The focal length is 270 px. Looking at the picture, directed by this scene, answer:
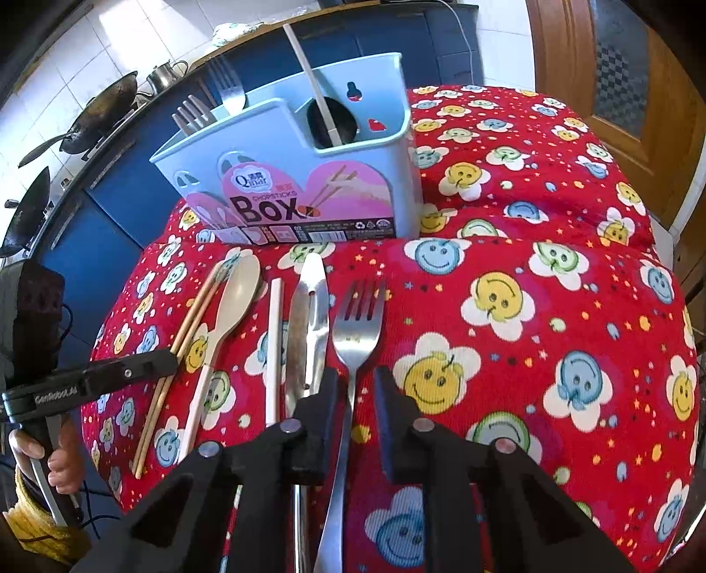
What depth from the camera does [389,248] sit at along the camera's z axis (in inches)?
6.43

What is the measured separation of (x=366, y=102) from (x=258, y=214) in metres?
0.108

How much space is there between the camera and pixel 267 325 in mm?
160

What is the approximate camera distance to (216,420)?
0.139 meters

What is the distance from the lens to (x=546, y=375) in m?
0.098

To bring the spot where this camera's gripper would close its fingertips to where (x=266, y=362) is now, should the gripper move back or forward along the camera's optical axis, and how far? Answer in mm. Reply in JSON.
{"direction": "forward", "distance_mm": 19}

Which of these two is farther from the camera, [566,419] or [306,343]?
[306,343]

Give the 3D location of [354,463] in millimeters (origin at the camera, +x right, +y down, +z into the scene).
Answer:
(0, 71, 107)

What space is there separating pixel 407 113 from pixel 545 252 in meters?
0.111

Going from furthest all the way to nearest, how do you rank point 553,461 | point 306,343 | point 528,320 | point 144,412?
point 144,412, point 306,343, point 528,320, point 553,461

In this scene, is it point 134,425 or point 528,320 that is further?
point 134,425

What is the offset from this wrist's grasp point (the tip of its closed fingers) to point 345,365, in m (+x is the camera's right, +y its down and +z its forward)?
(-0.005, -0.007, 0.002)

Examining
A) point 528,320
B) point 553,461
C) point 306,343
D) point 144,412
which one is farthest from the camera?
point 144,412

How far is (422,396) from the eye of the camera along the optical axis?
0.115m

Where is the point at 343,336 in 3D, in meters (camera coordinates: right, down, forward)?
(-0.005, 0.015, 0.130)

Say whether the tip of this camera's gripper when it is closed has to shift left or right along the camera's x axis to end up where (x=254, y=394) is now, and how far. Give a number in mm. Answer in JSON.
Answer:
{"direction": "left", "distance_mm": 57}

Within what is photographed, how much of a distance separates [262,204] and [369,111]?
0.096 meters

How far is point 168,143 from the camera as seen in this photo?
160mm

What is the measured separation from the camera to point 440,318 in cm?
13.0

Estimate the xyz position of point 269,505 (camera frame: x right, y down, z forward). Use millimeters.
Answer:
(-19, 46, 48)

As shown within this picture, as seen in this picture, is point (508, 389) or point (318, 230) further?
point (318, 230)

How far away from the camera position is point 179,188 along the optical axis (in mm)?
172

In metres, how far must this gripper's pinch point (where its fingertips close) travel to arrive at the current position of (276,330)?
0.054

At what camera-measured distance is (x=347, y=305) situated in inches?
5.64

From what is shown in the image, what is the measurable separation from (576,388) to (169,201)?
2.607 ft

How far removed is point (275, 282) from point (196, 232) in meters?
0.201

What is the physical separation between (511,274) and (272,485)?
14.2 cm
